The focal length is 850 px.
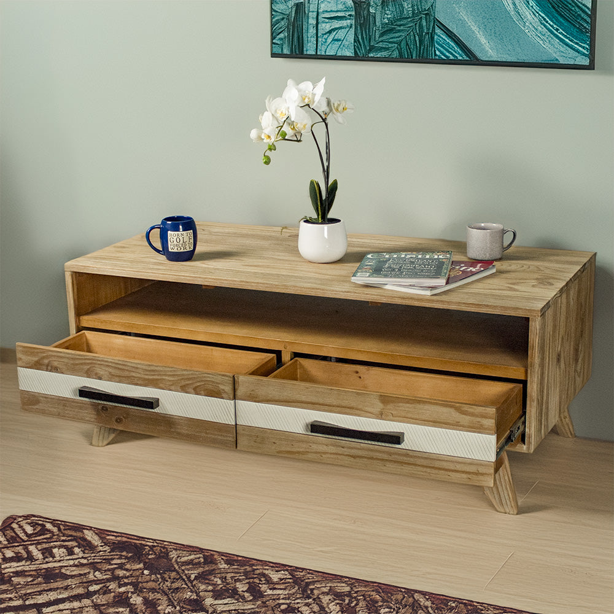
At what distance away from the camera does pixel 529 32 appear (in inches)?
76.5

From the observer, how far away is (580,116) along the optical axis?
197 cm

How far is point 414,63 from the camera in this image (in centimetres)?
206

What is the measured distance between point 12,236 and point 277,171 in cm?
91

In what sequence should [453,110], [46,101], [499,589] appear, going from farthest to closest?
[46,101] > [453,110] > [499,589]

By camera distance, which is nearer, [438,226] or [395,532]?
[395,532]

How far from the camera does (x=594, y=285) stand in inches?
80.7

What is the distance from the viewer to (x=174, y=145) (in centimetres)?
235

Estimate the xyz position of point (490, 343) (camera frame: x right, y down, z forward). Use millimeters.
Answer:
(413, 82, 1910)

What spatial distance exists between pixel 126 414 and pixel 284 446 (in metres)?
0.38

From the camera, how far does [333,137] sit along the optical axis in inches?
86.0

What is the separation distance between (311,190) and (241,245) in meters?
0.28

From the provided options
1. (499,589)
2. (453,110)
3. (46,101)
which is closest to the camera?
(499,589)

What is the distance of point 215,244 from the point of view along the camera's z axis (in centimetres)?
215

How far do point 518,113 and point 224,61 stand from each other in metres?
0.78

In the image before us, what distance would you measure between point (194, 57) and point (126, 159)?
0.36 meters

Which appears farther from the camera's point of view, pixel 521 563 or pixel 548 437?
pixel 548 437

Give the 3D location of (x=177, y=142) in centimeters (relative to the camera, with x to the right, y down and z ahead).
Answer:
(-36, -45, 235)

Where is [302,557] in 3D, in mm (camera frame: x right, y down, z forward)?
(-9, 488, 1658)

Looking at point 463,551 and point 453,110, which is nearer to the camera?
point 463,551

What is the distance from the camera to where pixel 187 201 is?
7.84ft

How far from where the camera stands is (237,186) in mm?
2320

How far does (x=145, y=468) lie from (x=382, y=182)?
92 cm
